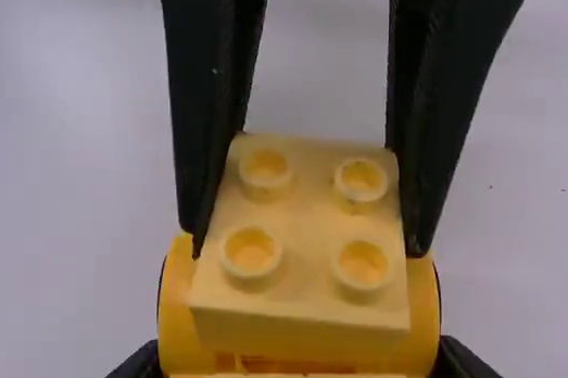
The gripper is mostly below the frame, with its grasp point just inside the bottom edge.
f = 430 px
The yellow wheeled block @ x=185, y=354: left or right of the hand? Left.
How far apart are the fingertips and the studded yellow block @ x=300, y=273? 1.6 inches.
